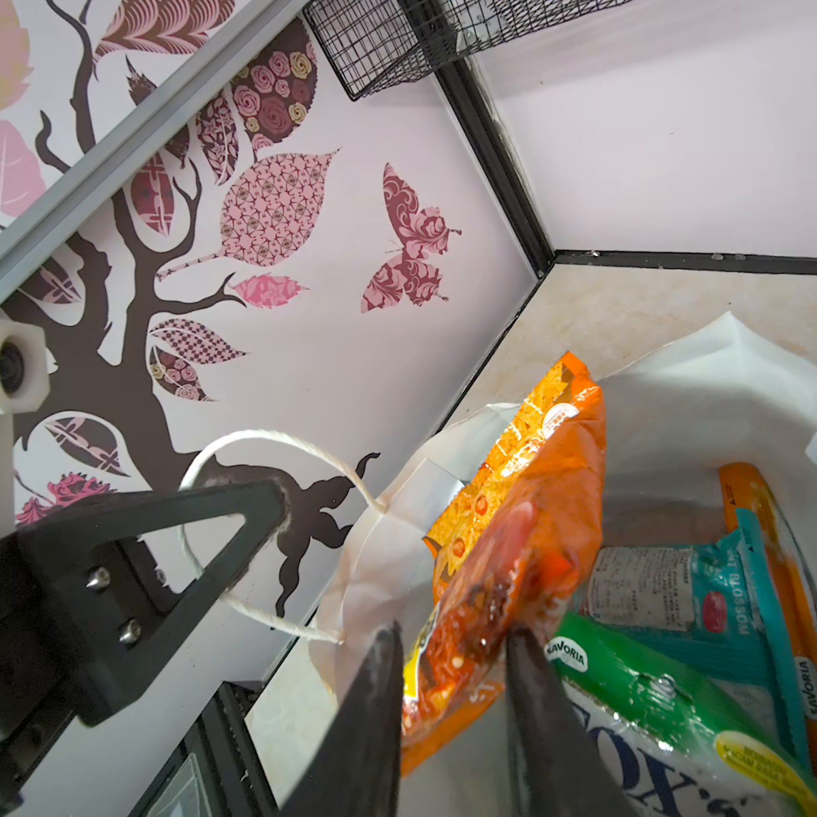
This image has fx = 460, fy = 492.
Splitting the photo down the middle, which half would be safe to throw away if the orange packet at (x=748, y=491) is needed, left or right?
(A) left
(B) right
A
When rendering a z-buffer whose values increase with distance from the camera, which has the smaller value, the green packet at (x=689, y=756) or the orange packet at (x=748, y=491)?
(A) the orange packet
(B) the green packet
B
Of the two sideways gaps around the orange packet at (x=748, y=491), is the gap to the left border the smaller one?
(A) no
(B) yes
A
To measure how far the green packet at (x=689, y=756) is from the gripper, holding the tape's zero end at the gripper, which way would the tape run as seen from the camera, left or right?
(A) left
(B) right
B
